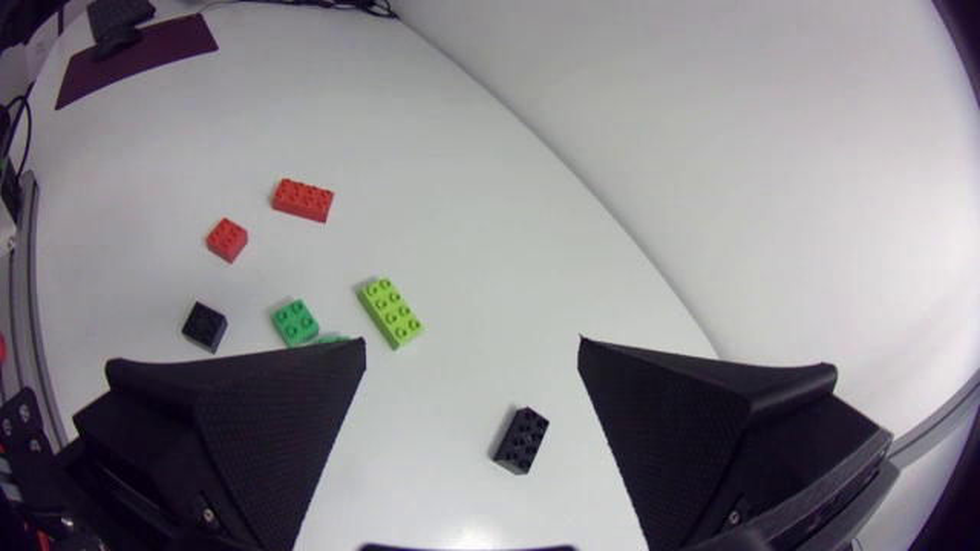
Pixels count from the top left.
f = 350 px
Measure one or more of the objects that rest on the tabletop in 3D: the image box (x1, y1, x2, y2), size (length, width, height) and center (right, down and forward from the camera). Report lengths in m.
- red toy brick: [207, 217, 248, 263], [0.038, 0.032, 0.023], [-0.246, -0.027, 0.259] m
- black toy brick: [493, 407, 550, 474], [0.063, 0.037, 0.023], [0.030, 0.162, 0.312] m
- lime green toy brick: [358, 279, 423, 349], [0.064, 0.032, 0.023], [-0.095, 0.037, 0.316] m
- red toy brick: [273, 178, 334, 222], [0.062, 0.030, 0.023], [-0.199, -0.076, 0.326] m

